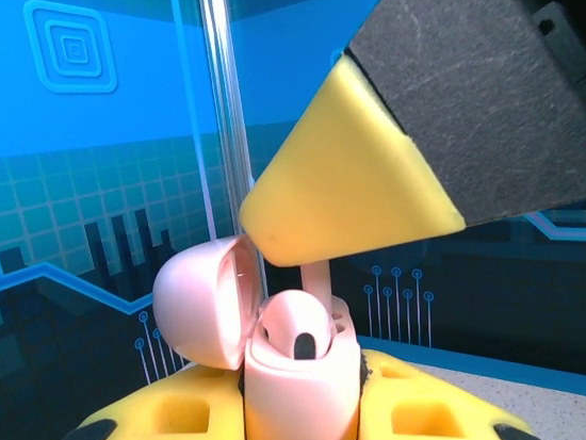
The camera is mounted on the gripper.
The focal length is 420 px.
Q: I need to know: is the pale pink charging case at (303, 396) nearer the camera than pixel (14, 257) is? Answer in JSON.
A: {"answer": true}
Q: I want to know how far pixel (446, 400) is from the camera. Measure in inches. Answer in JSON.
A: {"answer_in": 2.7}
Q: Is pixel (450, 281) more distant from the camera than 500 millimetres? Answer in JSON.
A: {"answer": true}
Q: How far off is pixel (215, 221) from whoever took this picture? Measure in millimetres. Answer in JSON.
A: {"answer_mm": 807}
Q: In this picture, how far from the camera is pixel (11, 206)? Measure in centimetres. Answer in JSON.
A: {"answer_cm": 51.2}
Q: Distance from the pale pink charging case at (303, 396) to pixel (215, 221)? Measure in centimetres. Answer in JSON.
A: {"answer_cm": 75.5}
